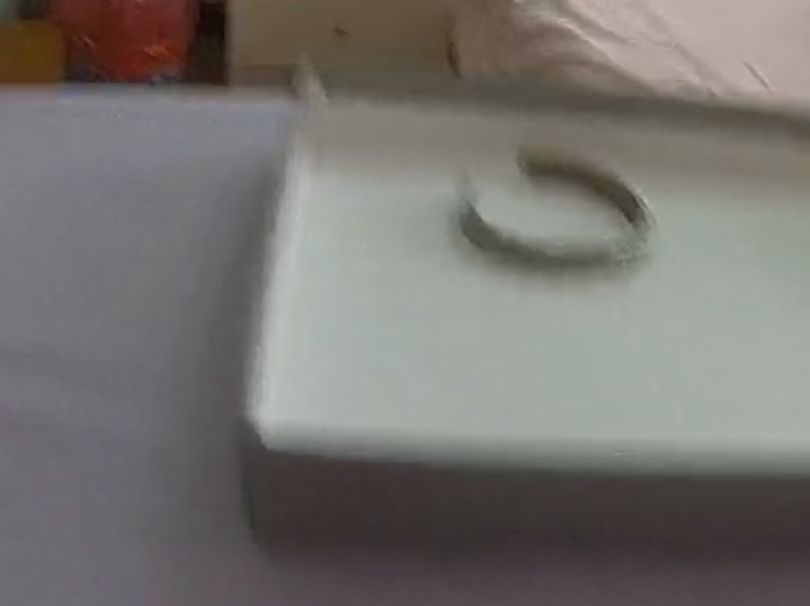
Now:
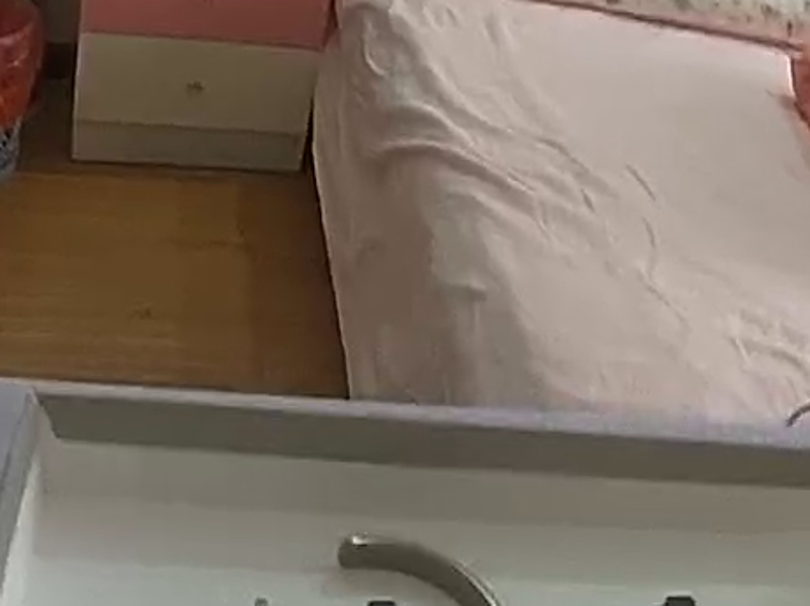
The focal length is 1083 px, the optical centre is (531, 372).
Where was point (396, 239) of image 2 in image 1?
hidden
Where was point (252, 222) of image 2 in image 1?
hidden
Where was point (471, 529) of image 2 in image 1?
[615, 165]
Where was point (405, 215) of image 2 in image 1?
hidden
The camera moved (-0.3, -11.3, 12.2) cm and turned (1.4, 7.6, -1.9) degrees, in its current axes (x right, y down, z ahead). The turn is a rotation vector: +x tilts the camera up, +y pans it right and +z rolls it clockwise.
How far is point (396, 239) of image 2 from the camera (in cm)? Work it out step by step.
Same point in image 1: hidden, so can't triangulate
Estimated depth ≈ 122.1 cm
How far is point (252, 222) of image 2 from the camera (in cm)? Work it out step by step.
Same point in image 1: hidden, so can't triangulate
Estimated depth ≈ 176.9 cm
